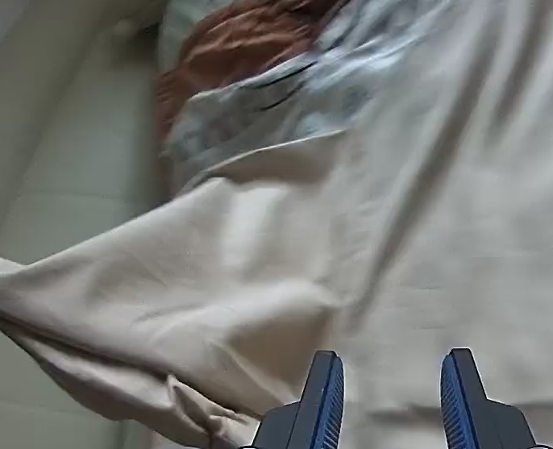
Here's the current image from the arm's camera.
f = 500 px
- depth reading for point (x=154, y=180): 108.5 cm
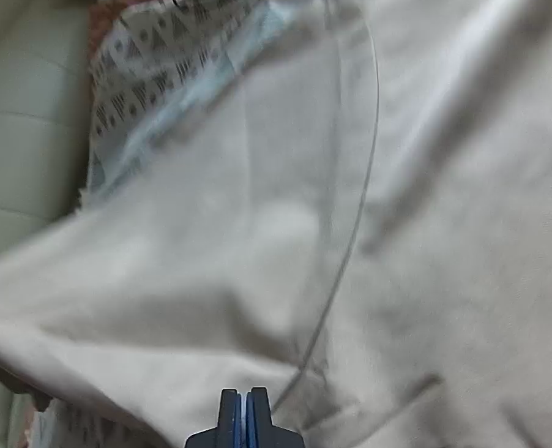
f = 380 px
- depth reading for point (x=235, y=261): 16.1 cm
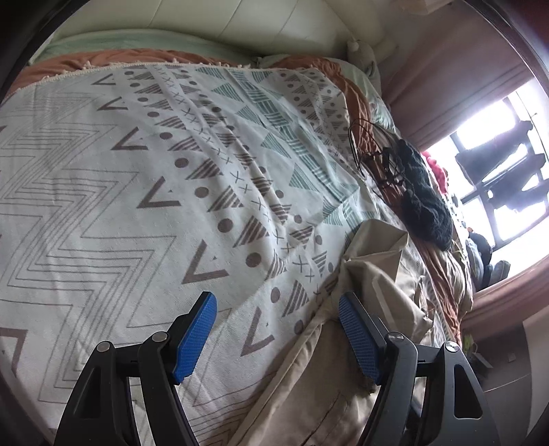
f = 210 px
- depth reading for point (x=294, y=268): 24.2 cm
